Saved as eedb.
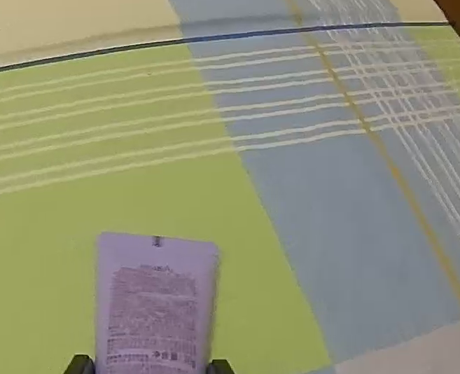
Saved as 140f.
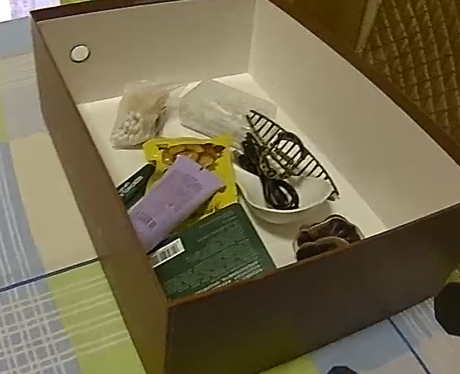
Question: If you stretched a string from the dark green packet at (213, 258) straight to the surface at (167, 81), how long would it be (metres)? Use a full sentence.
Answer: Taking depth into account, the dark green packet at (213, 258) and the surface at (167, 81) are 0.260 metres apart.

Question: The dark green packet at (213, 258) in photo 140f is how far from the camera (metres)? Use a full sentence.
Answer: The z-distance from the camera to the dark green packet at (213, 258) in photo 140f is 0.362 metres.

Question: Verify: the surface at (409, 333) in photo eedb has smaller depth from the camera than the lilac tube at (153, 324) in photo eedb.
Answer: no

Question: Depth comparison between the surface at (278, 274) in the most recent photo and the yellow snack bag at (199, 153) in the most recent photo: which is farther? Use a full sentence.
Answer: Between the surface at (278, 274) in the most recent photo and the yellow snack bag at (199, 153) in the most recent photo, the greater distance from the camera belongs to the yellow snack bag at (199, 153) in the most recent photo.

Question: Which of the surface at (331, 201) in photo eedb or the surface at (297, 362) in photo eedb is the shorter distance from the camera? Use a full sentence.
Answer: Out of the surface at (331, 201) in photo eedb and the surface at (297, 362) in photo eedb, closest to the camera is the surface at (297, 362) in photo eedb.

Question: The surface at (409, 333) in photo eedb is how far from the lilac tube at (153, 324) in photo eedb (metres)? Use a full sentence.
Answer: A string stretched from the lilac tube at (153, 324) in photo eedb to the surface at (409, 333) in photo eedb would measure 0.101 metres.

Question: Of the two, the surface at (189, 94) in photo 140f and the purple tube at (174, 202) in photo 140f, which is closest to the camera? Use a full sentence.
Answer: Of the purple tube at (174, 202) in photo 140f and the surface at (189, 94) in photo 140f, the one nearer the lens is the purple tube at (174, 202) in photo 140f.

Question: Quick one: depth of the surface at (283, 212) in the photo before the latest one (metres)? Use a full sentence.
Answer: The range from the camera to the surface at (283, 212) in the photo before the latest one is 0.211 metres.

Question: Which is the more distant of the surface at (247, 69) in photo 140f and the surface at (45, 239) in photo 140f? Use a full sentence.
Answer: Between the surface at (247, 69) in photo 140f and the surface at (45, 239) in photo 140f, the greater distance from the camera belongs to the surface at (247, 69) in photo 140f.

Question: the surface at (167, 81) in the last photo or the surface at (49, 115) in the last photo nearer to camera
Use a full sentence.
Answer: Of the two, the surface at (167, 81) in the last photo and the surface at (49, 115) in the last photo, the one nearest the camera is the surface at (49, 115) in the last photo.

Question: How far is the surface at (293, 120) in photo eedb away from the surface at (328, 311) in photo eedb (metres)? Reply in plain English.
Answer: Straight-line distance, the surface at (293, 120) in photo eedb to the surface at (328, 311) in photo eedb: 0.093 metres.

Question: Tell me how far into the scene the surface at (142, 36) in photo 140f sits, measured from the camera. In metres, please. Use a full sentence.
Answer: Looking through the camera, the surface at (142, 36) in photo 140f is about 0.504 metres away.

